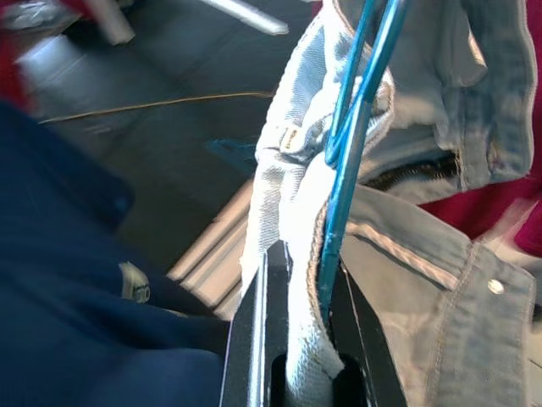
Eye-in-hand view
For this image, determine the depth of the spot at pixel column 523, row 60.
Approx. 0.130 metres
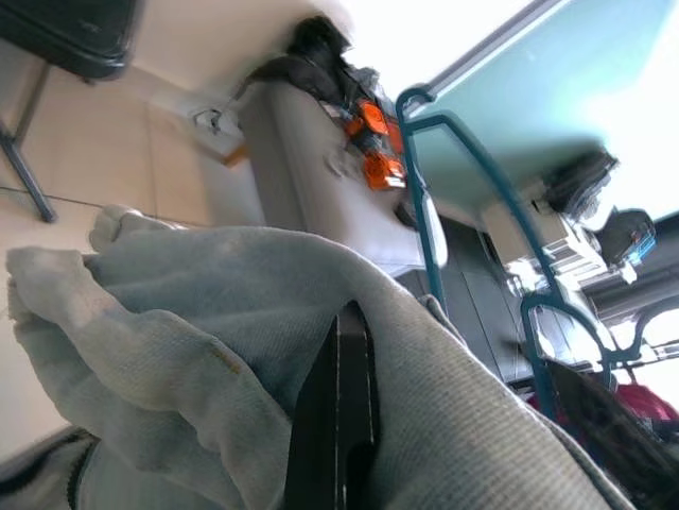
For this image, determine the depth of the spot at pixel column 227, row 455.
Approx. 0.100 metres
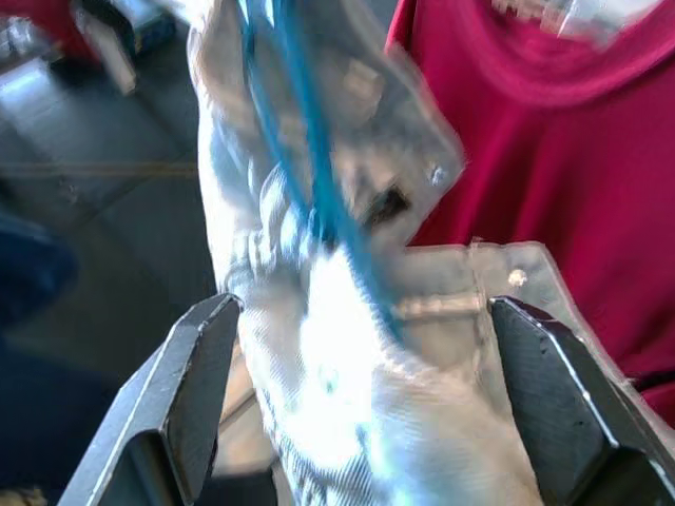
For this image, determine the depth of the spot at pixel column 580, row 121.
Approx. 0.256 metres
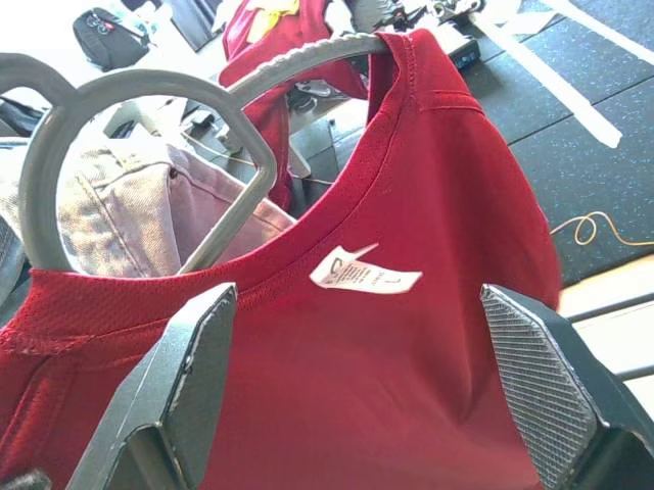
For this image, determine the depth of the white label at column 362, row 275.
Approx. 0.209 metres
